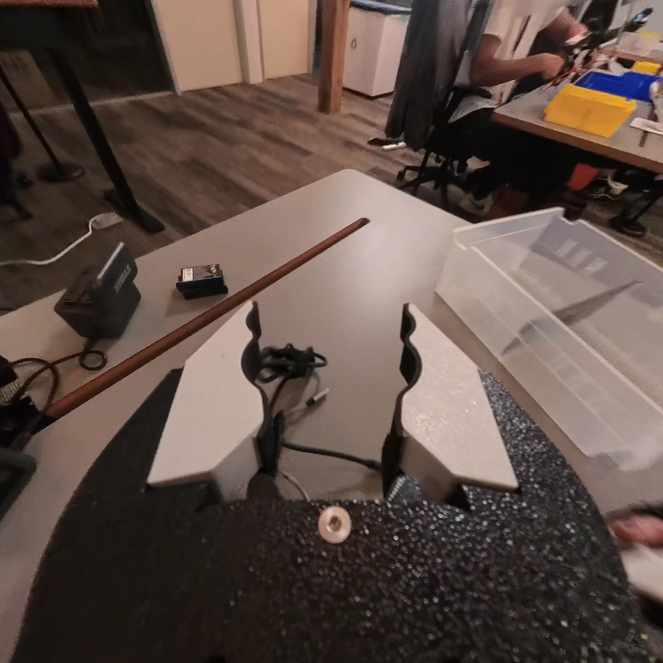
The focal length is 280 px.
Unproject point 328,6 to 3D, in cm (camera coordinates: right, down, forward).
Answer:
(-2.3, -293.3, 250.7)

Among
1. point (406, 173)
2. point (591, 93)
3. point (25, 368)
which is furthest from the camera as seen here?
point (406, 173)

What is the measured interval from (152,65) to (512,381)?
421.0cm

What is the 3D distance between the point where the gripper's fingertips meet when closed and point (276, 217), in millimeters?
426

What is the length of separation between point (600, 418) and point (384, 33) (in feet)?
14.862

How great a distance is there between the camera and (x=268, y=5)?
3.231 m

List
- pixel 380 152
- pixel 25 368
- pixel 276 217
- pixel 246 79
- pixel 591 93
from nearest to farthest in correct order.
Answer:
pixel 25 368
pixel 276 217
pixel 591 93
pixel 380 152
pixel 246 79

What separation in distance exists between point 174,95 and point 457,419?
4242mm

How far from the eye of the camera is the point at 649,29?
2.693 metres

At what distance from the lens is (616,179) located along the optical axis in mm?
1264

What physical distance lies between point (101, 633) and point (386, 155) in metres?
3.042

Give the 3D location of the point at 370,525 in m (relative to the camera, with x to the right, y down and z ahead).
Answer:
(0.007, 0.035, 0.050)

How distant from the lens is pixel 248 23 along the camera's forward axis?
10.338ft

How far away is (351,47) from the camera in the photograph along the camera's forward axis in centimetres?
343.2

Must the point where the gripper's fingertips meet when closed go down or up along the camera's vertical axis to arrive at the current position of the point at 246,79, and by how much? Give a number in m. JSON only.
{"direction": "up", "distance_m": 3.150}

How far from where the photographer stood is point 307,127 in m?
2.787

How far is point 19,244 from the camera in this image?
4.606ft

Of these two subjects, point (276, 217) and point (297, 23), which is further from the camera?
point (297, 23)

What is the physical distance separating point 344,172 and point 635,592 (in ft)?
2.412

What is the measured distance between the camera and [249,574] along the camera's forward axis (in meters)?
0.044

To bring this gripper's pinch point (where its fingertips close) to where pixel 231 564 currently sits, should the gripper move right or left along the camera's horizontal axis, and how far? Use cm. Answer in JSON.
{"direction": "left", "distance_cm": 1.6}

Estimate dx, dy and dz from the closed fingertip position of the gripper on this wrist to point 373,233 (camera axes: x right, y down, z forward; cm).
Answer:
(7.8, -16.6, 36.2)

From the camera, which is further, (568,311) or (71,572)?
(568,311)

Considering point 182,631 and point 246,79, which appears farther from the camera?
point 246,79

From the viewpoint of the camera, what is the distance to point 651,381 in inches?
14.48

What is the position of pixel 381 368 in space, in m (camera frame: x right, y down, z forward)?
(0.061, 0.046, 0.340)

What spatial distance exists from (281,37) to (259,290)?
15.947 ft
